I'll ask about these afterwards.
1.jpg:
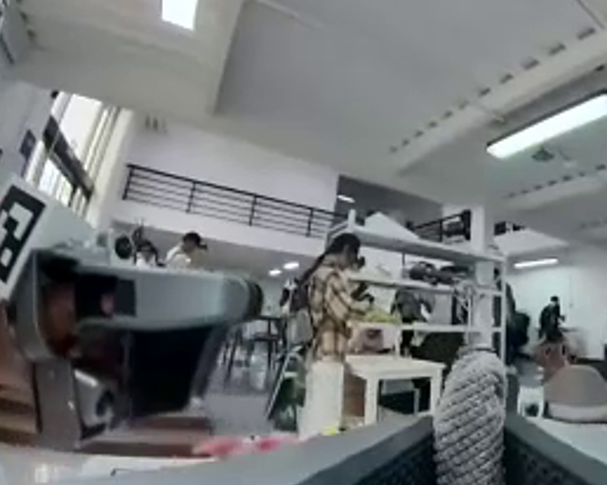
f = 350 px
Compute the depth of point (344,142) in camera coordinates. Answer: 13.1ft.
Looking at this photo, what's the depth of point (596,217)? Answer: Depth: 12.4ft.
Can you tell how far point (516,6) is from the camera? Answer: It's about 5.4ft away.
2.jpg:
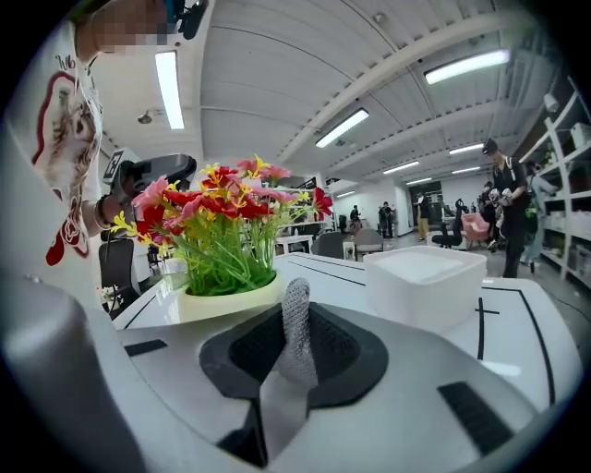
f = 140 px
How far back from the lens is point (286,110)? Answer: 6.3ft or so.
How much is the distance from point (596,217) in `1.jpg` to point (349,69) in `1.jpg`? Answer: Roughly 13.1ft.
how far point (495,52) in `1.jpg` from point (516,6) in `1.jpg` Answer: Just about 1.5ft.
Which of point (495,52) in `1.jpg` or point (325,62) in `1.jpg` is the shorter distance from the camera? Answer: Pretty sure it's point (495,52) in `1.jpg`.
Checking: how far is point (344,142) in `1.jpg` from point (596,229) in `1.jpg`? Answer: Best guess: 12.1ft.
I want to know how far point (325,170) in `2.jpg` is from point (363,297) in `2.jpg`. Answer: I get 16.0ft.
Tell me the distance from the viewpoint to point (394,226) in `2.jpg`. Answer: It's about 15.5ft away.
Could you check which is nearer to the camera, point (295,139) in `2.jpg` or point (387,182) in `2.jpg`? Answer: Closer: point (295,139) in `2.jpg`
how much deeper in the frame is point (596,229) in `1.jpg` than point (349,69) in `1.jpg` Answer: That's about 3.4ft.
